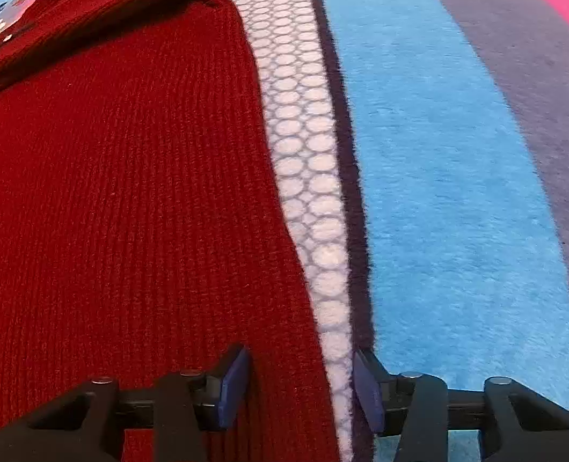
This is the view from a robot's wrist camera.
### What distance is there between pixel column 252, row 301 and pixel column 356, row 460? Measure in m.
~0.080 metres

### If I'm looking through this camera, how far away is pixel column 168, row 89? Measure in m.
~0.255 metres

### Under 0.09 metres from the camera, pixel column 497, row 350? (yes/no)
no

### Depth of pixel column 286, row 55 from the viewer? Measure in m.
~0.269 metres

